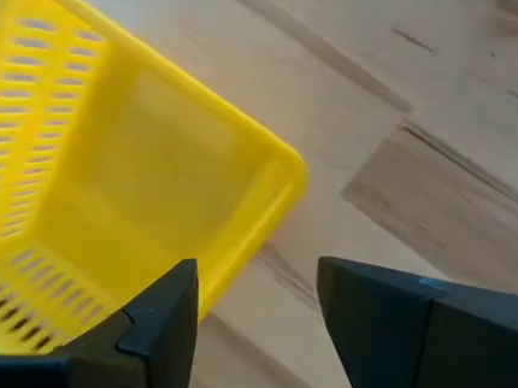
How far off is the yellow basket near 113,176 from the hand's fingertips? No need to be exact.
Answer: Distance is 0.11 m.
